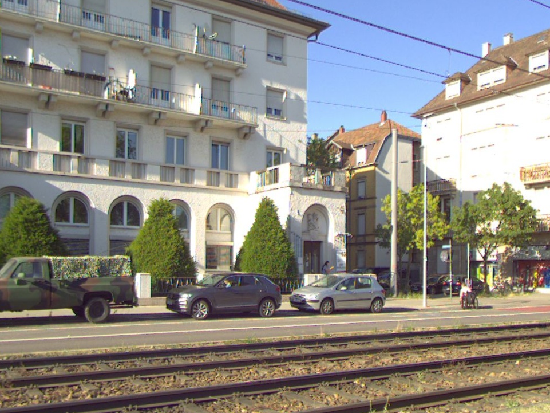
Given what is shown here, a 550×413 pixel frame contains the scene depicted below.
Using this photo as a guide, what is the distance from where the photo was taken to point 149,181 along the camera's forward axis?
29.3 metres

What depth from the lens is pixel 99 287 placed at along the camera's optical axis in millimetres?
17185

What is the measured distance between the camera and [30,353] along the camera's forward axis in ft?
29.4

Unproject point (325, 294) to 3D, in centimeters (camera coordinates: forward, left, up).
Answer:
(2184, -194, -330)

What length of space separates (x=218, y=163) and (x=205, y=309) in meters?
14.9

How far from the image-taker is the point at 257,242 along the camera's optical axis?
2664 cm

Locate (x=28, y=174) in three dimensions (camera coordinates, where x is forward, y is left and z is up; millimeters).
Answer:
(25795, 11529, 1426)

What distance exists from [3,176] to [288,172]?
1385 centimetres

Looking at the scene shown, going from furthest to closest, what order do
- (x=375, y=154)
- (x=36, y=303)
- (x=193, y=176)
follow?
(x=375, y=154) > (x=193, y=176) > (x=36, y=303)

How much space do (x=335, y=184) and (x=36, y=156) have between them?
15.4 m

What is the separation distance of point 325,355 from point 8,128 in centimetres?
2188

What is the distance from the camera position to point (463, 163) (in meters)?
48.9

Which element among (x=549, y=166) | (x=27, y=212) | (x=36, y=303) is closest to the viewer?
(x=36, y=303)

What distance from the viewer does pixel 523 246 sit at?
44.8 meters

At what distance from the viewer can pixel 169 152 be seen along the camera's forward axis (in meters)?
35.2

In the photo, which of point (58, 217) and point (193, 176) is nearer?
point (58, 217)

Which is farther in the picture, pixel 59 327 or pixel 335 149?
pixel 335 149

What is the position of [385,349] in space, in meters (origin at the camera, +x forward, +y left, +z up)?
(10.17, -1.98, -2.48)

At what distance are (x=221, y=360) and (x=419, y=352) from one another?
3314 mm

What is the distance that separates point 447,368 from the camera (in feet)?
27.9

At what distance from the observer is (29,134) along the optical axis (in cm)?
2613

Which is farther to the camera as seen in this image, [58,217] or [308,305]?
[58,217]

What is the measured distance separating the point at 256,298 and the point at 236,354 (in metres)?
11.6
